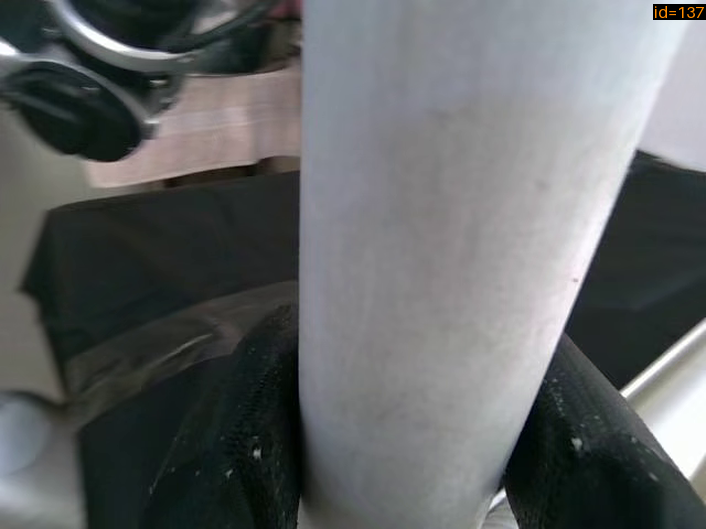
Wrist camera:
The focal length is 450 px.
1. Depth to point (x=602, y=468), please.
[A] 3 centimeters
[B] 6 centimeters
B
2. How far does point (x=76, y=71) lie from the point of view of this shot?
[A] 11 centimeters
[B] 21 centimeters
B
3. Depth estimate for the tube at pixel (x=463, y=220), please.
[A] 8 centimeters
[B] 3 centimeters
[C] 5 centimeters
C
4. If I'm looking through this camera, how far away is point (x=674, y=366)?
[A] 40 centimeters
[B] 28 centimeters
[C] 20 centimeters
B
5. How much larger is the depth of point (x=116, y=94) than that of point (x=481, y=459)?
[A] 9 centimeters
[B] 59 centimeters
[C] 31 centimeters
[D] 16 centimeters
D
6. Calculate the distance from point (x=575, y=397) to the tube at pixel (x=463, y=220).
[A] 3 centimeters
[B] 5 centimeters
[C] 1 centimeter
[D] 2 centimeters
A
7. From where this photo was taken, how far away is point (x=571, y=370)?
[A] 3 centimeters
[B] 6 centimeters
B
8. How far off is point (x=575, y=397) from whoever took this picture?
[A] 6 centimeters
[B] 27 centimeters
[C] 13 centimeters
A
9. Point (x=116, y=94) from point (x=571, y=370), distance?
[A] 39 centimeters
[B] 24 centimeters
B
